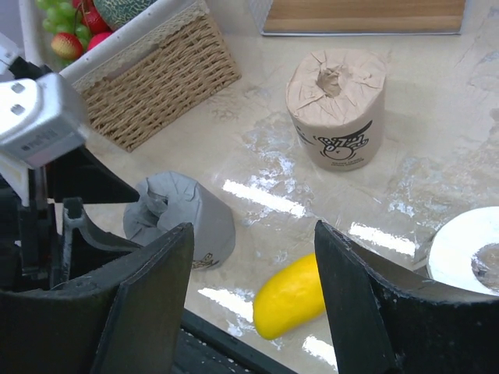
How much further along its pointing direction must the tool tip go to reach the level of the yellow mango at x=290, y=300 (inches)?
1.5 in in the pointing direction.
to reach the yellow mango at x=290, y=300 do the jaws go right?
yes
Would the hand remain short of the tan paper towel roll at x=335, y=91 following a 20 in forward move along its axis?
no
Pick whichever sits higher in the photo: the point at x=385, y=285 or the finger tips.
In the photo, the finger tips appear higher than the point at x=385, y=285.
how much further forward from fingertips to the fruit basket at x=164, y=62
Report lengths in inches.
Still 13.3 in.
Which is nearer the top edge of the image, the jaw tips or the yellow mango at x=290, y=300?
The jaw tips are closer to the top edge than the yellow mango at x=290, y=300.
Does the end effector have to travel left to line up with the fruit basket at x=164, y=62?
yes
